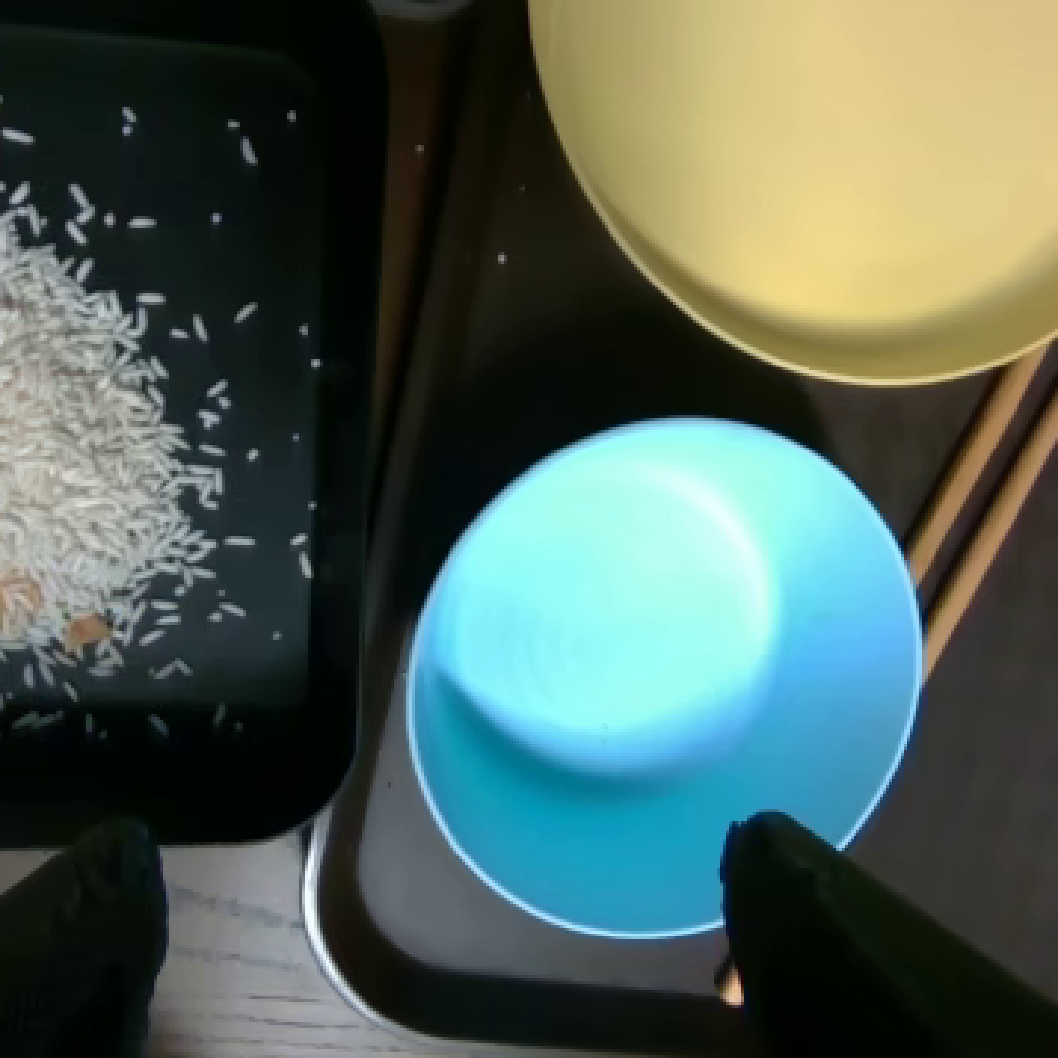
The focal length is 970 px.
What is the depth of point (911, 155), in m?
0.247
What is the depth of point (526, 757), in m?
0.257
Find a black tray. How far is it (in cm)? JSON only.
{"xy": [208, 54], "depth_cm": 21.9}
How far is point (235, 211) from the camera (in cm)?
22.5
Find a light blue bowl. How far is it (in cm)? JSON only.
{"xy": [671, 641], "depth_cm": 26.0}
